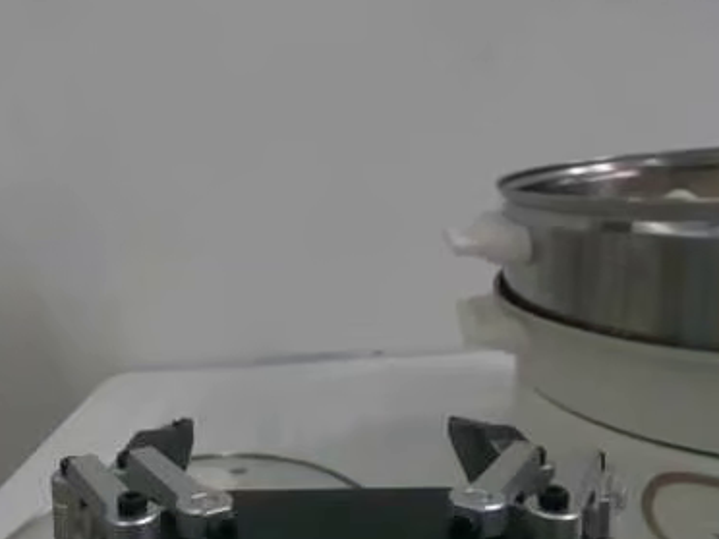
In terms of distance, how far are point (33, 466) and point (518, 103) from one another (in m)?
0.605

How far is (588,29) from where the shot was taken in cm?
68.5

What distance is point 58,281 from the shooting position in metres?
0.739

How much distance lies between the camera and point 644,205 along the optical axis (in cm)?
33.2

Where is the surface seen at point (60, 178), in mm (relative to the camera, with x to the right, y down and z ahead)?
(-349, -106, 711)

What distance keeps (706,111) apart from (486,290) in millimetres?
288

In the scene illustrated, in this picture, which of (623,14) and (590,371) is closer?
(590,371)

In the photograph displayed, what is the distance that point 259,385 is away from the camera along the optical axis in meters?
0.697

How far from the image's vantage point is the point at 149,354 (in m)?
0.763

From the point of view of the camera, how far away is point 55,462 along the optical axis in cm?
54.8

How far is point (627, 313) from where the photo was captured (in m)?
0.346

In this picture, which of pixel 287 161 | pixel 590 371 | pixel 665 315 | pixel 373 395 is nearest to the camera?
pixel 665 315

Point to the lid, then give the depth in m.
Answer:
(248,470), 0.508 m

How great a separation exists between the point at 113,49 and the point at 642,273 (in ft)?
1.937

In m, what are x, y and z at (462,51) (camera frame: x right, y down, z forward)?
(0.105, -0.227, 0.688)

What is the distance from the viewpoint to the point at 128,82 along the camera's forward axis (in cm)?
68.8

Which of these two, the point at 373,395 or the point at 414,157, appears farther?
the point at 414,157

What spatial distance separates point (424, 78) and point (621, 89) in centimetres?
20.3
